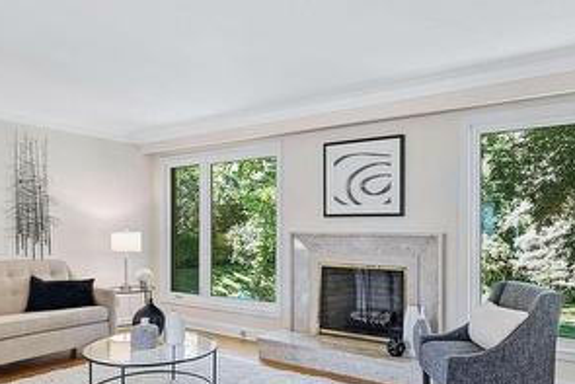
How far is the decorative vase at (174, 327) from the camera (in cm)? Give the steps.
Endpoints: (176, 312), (173, 346)
Real size ~ 22.3 cm
Size in the image = sqrt((176 - 173)**2 + (346 - 312)**2) = 34 px
Focal length ~ 500 px
Depth = focal length * real size / size in the image = 500 * 22.3 / 34 = 327.9 cm
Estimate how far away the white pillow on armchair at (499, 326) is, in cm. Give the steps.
Endpoints: (469, 318), (526, 318)
Real size ~ 35.0 cm
Size in the image = 526 - 469 = 57 px
Depth = focal length * real size / size in the image = 500 * 35.0 / 57 = 307.0 cm
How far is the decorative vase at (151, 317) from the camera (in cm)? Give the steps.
Endpoints: (132, 318), (164, 328)
Real size ~ 25.0 cm
Size in the image = sqrt((164 - 132)**2 + (328 - 318)**2) = 34 px
Depth = focal length * real size / size in the image = 500 * 25.0 / 34 = 367.6 cm
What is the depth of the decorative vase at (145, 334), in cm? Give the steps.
Endpoints: (145, 317), (145, 350)
Real size ~ 21.2 cm
Size in the image = 350 - 317 = 33 px
Depth = focal length * real size / size in the image = 500 * 21.2 / 33 = 321.2 cm
